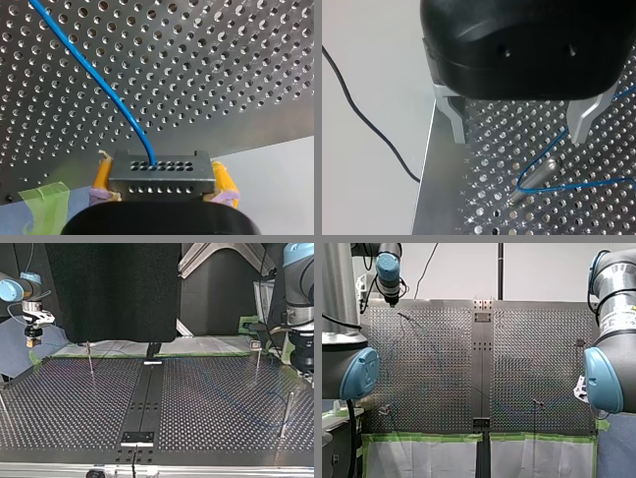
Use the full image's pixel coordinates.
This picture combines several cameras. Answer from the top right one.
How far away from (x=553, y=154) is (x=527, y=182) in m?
0.121

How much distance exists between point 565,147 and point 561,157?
1.5 centimetres

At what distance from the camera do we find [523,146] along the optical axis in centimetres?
38.4

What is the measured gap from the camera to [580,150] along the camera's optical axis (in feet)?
1.276

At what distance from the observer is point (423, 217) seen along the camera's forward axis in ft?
1.110

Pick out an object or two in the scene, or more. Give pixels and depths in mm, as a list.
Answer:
- post [538,178]: 246 mm

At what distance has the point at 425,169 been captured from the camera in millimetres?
361

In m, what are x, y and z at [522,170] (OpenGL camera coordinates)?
(0.055, -0.067, -0.370)

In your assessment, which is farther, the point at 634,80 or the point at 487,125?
the point at 634,80

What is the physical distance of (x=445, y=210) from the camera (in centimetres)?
34.3

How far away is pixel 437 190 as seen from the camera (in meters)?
0.352

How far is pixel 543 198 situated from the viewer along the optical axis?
35.9 centimetres

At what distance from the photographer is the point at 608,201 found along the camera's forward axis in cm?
36.5

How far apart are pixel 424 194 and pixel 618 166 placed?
25.3cm

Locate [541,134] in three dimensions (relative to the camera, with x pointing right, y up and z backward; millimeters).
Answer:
(84, -23, -397)

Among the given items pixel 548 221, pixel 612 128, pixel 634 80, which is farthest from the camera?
pixel 634 80

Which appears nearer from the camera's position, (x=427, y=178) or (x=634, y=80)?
(x=427, y=178)

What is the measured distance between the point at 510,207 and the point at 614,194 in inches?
5.38
